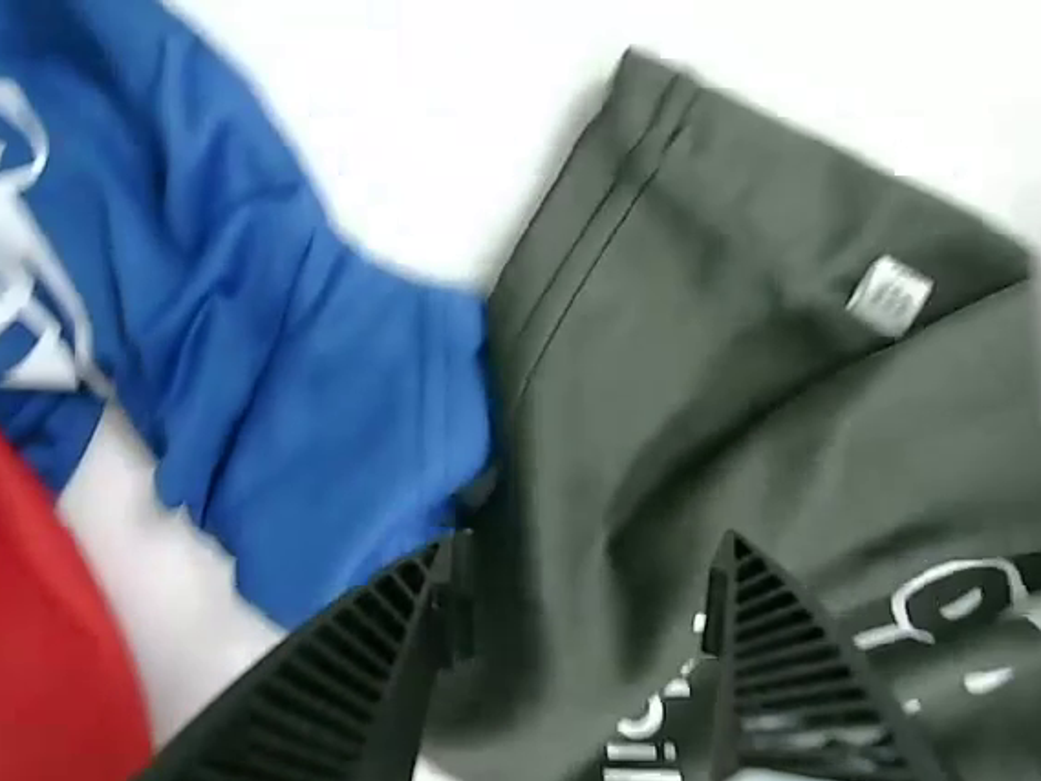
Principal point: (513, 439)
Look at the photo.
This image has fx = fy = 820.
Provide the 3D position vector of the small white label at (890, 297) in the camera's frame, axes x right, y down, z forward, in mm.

[88, -33, 194]

